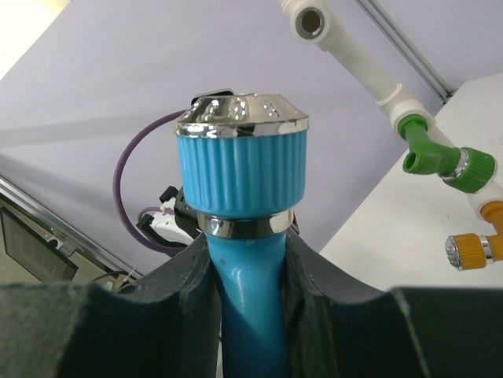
1. Find the left/right offset of the orange plastic faucet at x=470, y=251 relative to the tips of the gripper.
Options: right by 8.7 inches | left by 8.7 inches
right by 8.7 inches
2. After a 6 inches push forward along its pointing axis, is the end effector still shy of the orange plastic faucet at x=470, y=251?
Options: Yes | No
No
